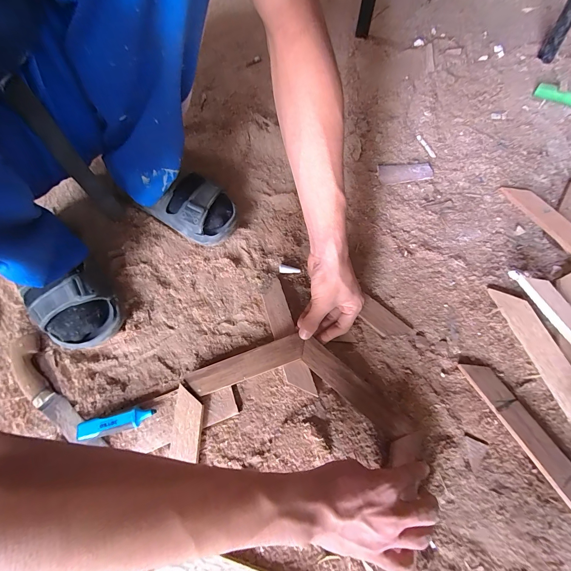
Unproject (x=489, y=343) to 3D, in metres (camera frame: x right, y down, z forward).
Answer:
(0.305, 0.086, 0.420)

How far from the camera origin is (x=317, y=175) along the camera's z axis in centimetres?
34.3

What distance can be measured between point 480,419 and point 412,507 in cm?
17.2

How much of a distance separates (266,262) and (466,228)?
369 mm

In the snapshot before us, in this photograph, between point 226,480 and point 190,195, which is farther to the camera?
point 190,195

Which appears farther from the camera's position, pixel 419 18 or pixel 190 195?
pixel 419 18

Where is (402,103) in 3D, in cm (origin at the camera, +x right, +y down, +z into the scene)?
(27.1, -42.4, 65.4)

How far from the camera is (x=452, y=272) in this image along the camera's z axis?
47.4cm

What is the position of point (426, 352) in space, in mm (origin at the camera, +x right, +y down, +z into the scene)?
(209, 100, 416)

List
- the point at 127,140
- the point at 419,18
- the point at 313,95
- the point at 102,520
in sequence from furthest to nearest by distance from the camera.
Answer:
the point at 419,18, the point at 127,140, the point at 313,95, the point at 102,520

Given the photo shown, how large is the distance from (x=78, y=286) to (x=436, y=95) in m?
0.83

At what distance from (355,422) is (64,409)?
0.41 meters

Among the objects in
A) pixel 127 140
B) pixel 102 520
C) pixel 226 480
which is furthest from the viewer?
pixel 127 140

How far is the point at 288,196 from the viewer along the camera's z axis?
54.3 centimetres

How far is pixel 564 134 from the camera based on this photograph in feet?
2.04

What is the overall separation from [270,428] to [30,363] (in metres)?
0.37

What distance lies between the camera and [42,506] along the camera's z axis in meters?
0.15

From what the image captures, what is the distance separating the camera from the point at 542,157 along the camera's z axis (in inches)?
23.26

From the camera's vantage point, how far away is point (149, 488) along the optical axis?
0.640ft

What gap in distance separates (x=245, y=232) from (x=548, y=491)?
541 mm

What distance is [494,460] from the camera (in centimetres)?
35.1

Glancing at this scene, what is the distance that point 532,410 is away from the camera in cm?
38.1

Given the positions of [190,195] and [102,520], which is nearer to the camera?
[102,520]
